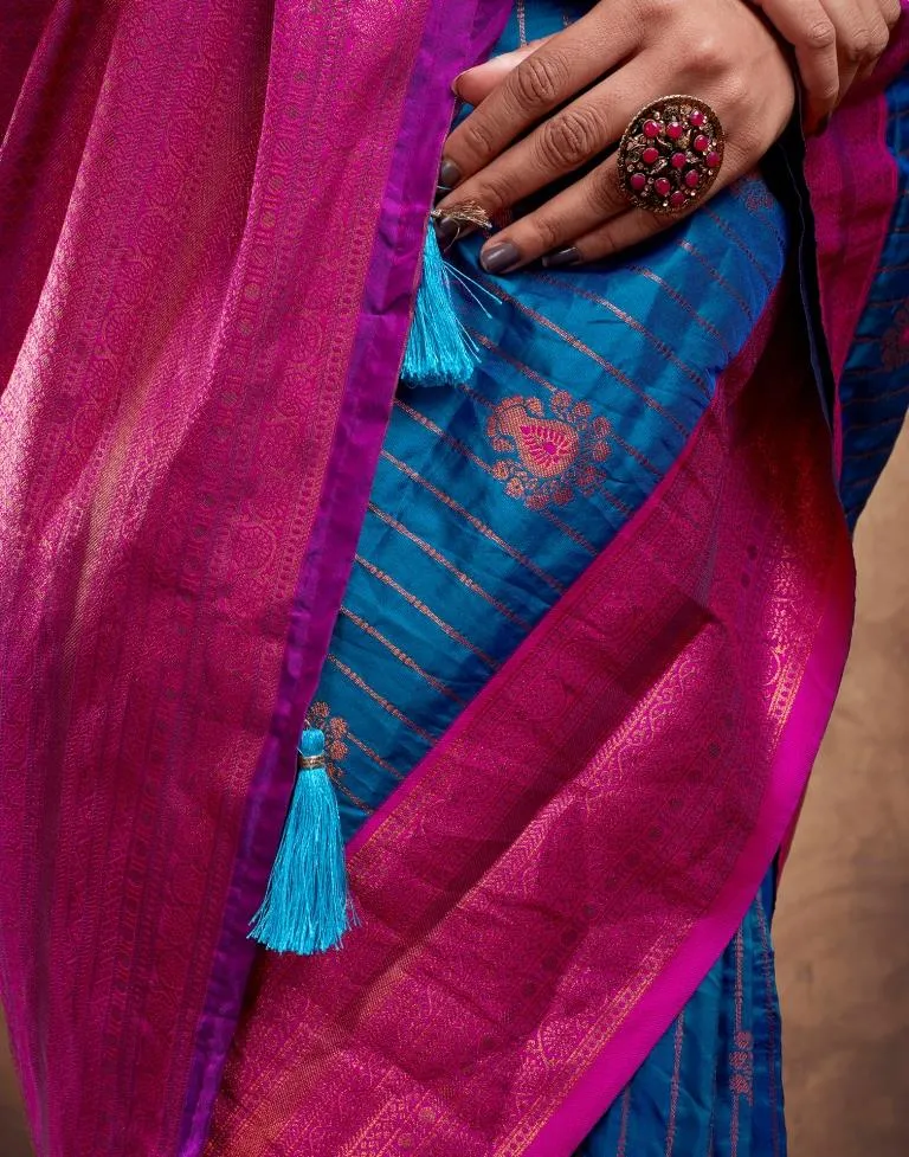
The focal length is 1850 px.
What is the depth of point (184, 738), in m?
0.65
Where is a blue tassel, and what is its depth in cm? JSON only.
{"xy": [307, 865], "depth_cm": 64.6}
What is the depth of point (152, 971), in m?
0.67
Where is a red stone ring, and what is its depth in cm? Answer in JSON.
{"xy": [670, 154], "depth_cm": 62.3}
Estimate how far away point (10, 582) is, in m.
0.67
